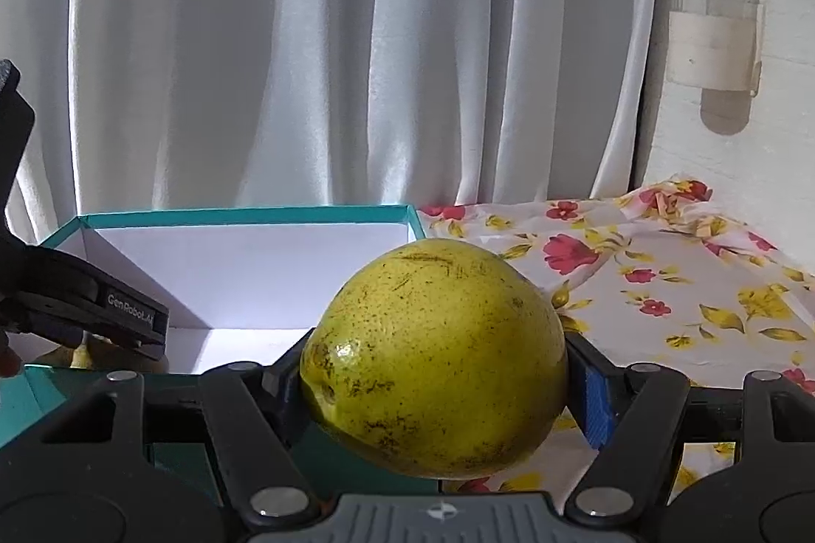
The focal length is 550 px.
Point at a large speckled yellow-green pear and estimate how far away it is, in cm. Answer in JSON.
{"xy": [432, 363], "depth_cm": 9.4}
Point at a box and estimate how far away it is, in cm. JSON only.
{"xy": [243, 279], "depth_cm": 42.0}
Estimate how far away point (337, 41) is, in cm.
57.4
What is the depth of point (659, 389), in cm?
8.3
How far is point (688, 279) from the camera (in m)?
0.53
